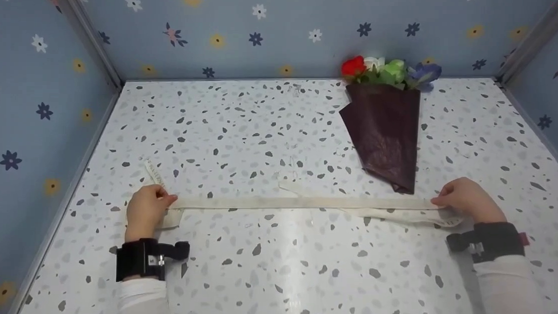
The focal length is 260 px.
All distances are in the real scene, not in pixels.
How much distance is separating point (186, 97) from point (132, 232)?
16.80 inches

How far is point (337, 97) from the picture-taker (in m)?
0.749

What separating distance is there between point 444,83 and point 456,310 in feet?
2.041

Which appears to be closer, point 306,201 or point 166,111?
point 306,201

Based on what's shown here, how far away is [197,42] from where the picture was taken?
29.18 inches

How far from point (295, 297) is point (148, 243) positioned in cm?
26.6

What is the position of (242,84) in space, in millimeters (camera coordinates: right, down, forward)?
(-109, -212, 777)

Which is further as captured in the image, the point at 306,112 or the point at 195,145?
the point at 306,112

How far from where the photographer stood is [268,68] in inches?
31.69

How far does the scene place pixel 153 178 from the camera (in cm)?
58.1

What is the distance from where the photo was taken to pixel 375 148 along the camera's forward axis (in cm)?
62.1

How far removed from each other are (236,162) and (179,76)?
38.8 centimetres

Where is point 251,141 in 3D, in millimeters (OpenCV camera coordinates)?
(-69, -37, 650)

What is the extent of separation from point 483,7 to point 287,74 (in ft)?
1.741

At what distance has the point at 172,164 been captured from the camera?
0.607 metres

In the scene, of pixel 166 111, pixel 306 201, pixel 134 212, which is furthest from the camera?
pixel 166 111

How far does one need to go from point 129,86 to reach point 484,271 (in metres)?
0.925

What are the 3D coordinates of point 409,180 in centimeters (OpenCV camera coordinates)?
(28.4, 5.2, 58.0)

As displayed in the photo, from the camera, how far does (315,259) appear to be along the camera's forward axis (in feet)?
1.593

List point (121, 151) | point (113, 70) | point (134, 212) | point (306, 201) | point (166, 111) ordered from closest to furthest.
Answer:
1. point (134, 212)
2. point (306, 201)
3. point (121, 151)
4. point (166, 111)
5. point (113, 70)

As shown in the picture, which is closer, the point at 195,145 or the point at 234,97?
the point at 195,145

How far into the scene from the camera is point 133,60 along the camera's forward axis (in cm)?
77.4

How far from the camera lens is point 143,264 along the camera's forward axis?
16.08 inches
